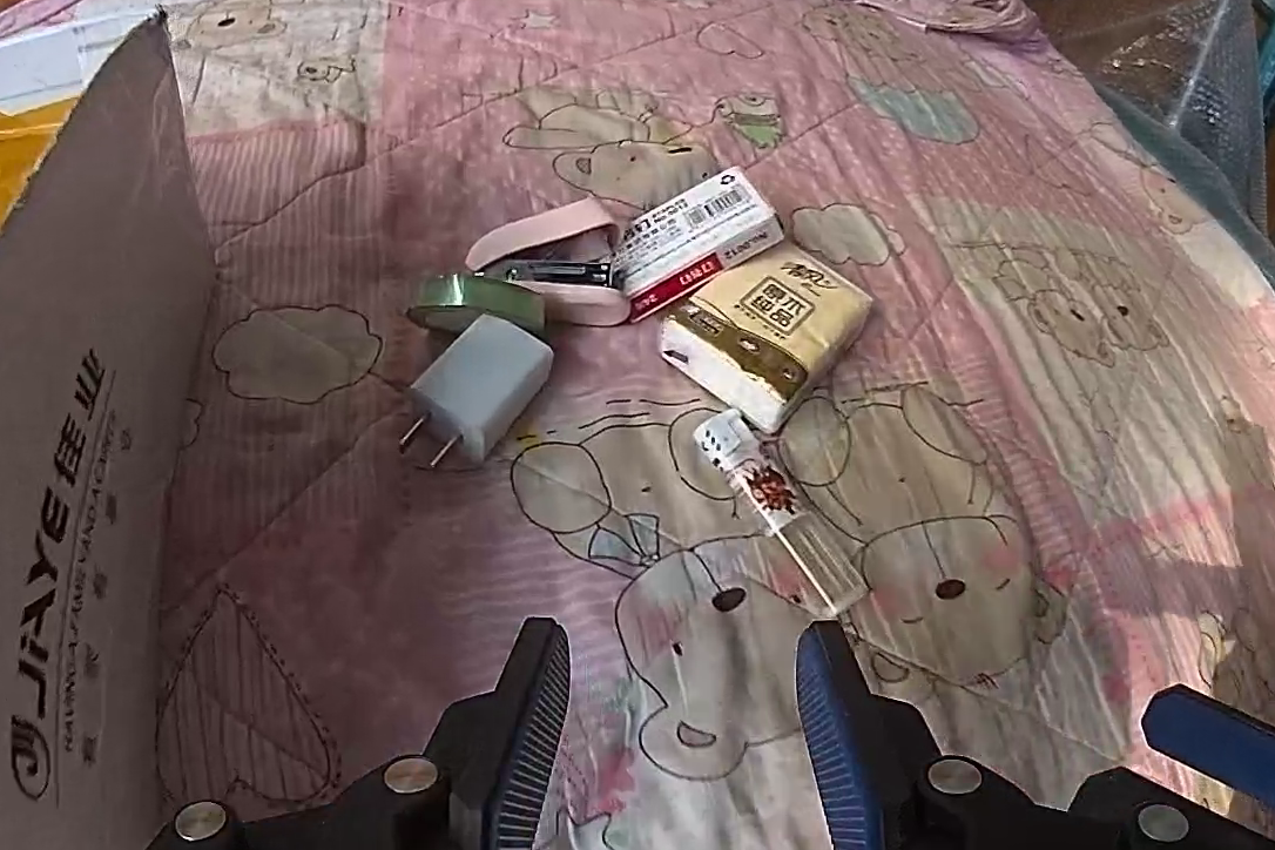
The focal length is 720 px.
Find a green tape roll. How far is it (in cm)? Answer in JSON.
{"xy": [477, 299], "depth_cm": 22.1}
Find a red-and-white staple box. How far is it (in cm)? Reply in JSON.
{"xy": [700, 238], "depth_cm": 26.7}
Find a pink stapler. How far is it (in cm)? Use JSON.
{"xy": [553, 268], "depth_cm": 25.5}
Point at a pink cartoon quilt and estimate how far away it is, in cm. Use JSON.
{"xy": [976, 186], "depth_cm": 41.6}
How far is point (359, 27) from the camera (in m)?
0.353
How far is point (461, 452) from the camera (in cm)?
23.2
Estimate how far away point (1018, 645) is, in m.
0.246
